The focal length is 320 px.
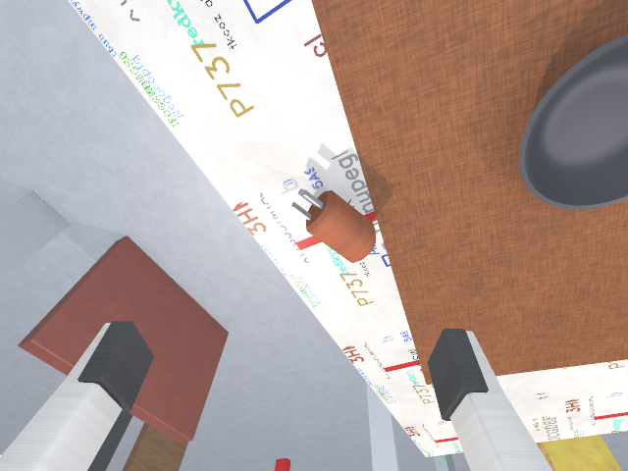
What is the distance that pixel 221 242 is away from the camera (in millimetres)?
1362

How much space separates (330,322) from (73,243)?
1543 mm

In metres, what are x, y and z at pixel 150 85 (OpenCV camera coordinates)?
(-0.104, -0.095, 0.203)

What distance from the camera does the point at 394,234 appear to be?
0.257 metres

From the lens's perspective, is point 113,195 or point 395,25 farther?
point 113,195

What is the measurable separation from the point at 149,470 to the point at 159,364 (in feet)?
4.182

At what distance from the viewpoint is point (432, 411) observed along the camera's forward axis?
1.371ft

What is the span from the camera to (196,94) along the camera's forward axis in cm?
20.4

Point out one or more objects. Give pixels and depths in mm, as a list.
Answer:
- charger [338, 225]: 213 mm
- bowl [581, 133]: 199 mm

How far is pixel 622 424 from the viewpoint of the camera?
0.407m

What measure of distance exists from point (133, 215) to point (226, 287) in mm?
509

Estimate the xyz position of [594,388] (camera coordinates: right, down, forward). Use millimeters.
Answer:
(320, 175, 364)

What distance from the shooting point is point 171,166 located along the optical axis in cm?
116.7

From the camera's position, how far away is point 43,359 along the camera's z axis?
996 mm

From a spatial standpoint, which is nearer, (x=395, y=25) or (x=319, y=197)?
(x=395, y=25)

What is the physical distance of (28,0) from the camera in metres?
0.895

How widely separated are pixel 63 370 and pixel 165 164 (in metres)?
0.756

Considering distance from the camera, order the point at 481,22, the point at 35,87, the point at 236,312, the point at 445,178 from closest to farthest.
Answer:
the point at 481,22
the point at 445,178
the point at 35,87
the point at 236,312
